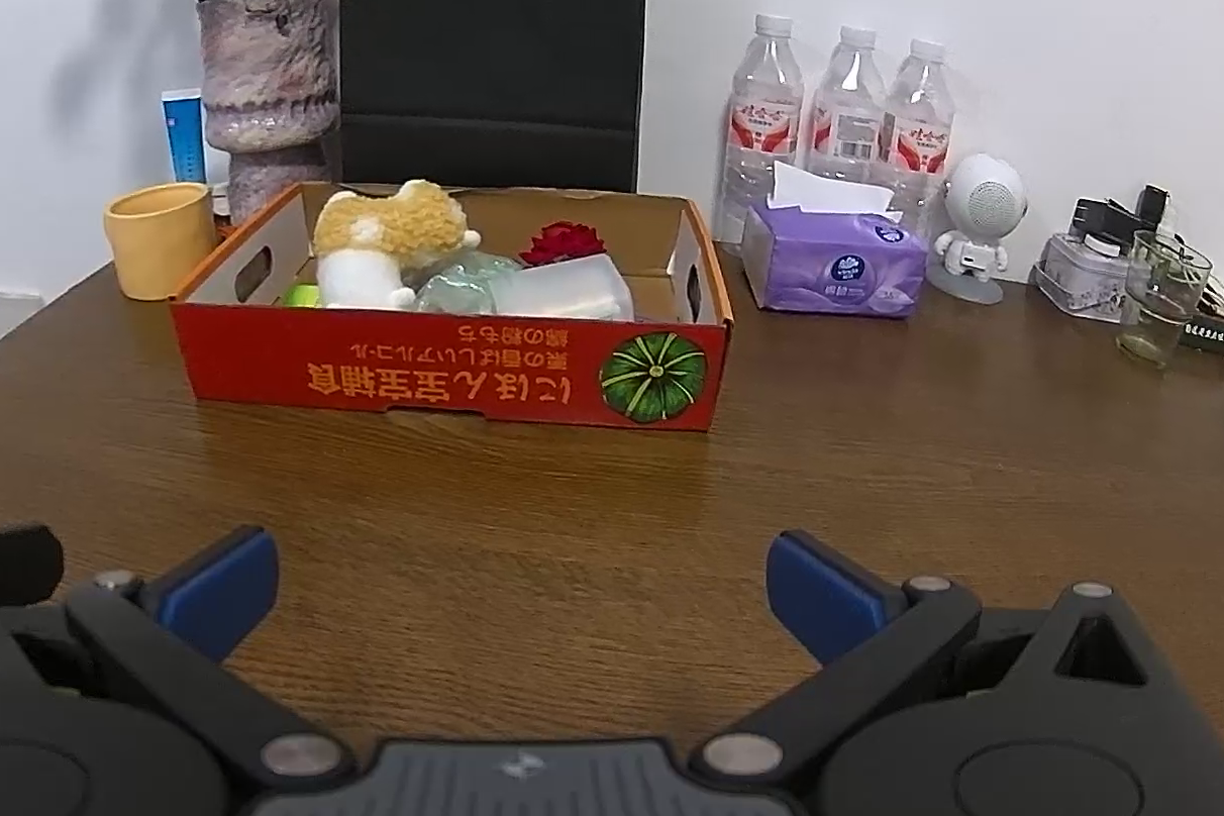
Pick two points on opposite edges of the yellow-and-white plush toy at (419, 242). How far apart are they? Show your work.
Actual size ≈ 11.1 cm
Endpoints: (318, 260), (478, 233)
Apparent size = √((478 − 318)² + (260 − 233)²) = 162 px
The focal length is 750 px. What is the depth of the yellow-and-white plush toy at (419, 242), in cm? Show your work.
Distance = focal length × actual size ÷ apparent size = 750 × 11.1 ÷ 162 = 51.4 cm
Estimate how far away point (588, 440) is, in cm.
42.7
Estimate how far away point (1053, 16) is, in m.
0.54
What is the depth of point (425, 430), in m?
0.43
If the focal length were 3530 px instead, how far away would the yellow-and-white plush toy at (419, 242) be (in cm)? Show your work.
Distance = focal length × actual size ÷ apparent size = 3530 × 11.1 ÷ 162 = 241.9 cm
